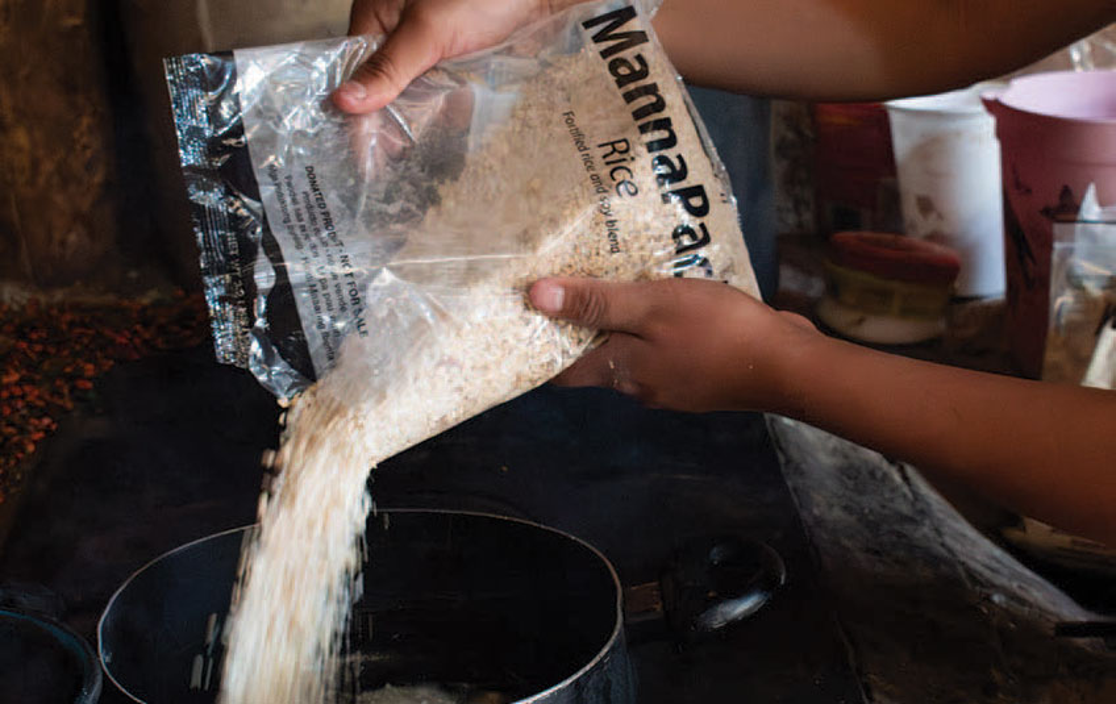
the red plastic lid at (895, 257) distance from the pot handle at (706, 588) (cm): 54.0
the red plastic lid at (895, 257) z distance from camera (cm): 124.1
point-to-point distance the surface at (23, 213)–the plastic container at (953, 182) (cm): 70.1
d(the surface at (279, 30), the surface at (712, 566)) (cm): 53.4
